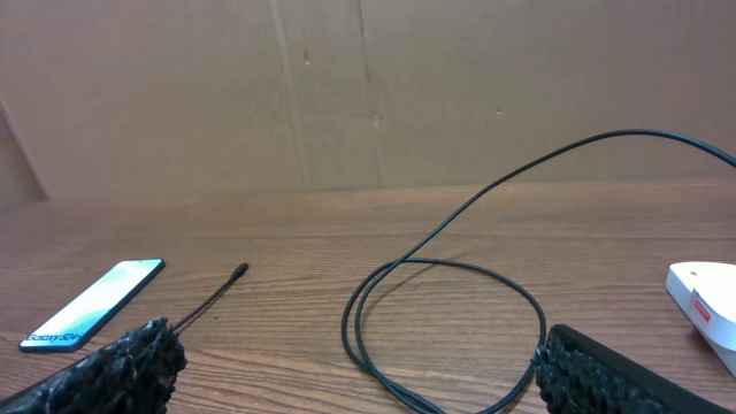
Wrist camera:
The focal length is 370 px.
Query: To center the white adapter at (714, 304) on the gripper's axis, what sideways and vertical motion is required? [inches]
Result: right by 9.6, then down by 3.9
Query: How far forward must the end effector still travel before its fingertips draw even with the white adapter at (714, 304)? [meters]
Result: 0.138
